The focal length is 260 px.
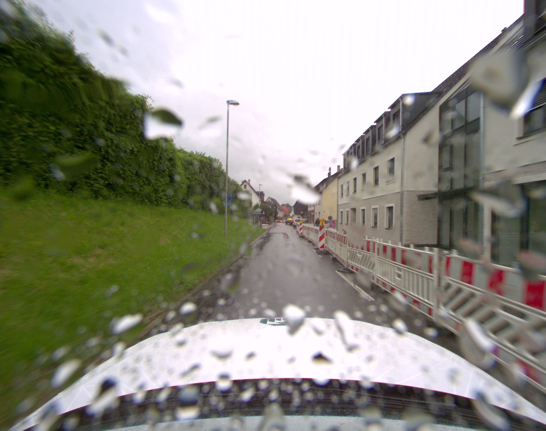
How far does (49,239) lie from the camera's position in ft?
15.4

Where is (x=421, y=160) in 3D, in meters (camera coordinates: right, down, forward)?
(7.86, -2.89, 13.86)

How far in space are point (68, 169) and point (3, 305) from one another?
5.78 metres

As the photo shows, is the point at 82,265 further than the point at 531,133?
No

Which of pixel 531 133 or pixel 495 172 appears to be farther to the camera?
pixel 495 172

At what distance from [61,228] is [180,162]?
12344 millimetres

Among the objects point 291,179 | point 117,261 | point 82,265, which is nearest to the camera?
point 82,265

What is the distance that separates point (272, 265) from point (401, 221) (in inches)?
339

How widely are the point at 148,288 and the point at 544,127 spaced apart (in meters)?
10.1

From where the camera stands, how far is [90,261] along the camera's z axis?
15.8 feet

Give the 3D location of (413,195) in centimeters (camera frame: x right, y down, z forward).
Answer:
(745, -106, 1387)

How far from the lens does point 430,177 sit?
13.9 metres

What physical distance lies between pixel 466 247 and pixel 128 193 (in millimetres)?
14757

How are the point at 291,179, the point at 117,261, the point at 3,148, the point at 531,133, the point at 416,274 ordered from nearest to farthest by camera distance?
the point at 416,274 → the point at 117,261 → the point at 3,148 → the point at 531,133 → the point at 291,179

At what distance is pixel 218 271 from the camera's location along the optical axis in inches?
336

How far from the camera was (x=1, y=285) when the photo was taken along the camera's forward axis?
3.34 meters

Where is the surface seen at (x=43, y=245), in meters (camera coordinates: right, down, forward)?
(-3.86, 0.50, 4.52)

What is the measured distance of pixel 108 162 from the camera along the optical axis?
9.17 metres

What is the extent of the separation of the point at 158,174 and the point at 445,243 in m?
15.1

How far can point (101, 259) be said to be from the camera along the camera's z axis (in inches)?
207

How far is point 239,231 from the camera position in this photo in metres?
20.8

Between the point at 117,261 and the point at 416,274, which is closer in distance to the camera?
the point at 416,274

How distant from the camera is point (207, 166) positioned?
19.6 metres
